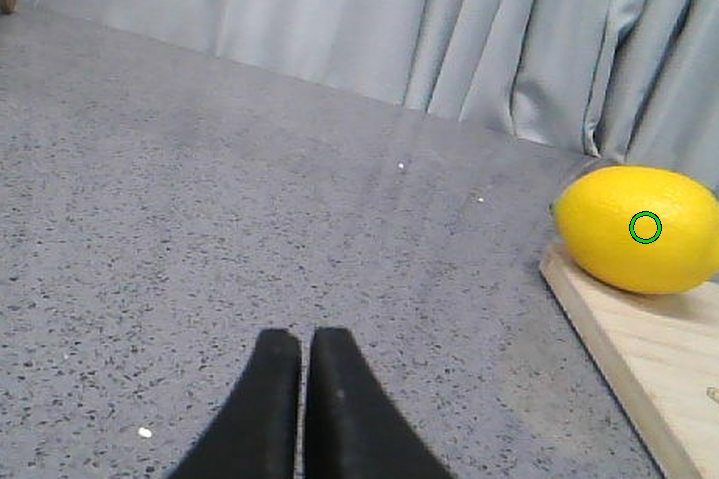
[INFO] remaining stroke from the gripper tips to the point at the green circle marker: 24.7 cm
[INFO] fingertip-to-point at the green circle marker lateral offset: 17.1 cm right
